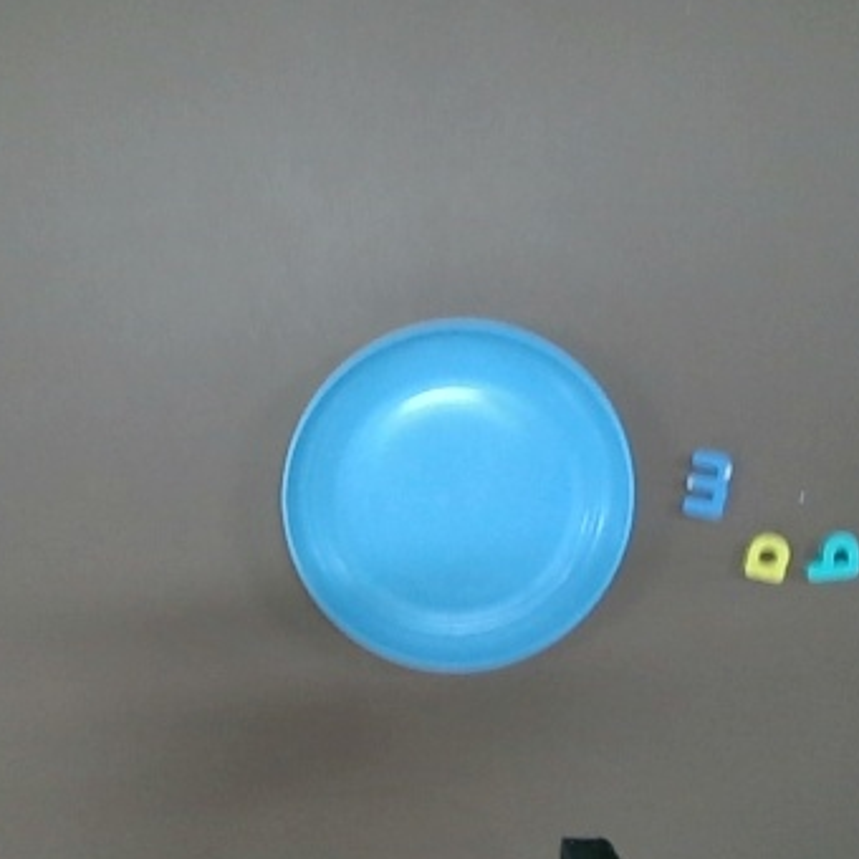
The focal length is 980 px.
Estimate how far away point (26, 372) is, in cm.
56.7
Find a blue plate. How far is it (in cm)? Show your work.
Position in the image: (461, 498)
Edges: (284, 496), (632, 496)
Size in the image = 632 - 284 = 348 px
True size ≈ 19.5 cm
Depth = focal length * true size / size in the image = 980 * 19.5 / 348 = 54.9 cm
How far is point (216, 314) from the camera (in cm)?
56.1
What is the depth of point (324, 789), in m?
0.595
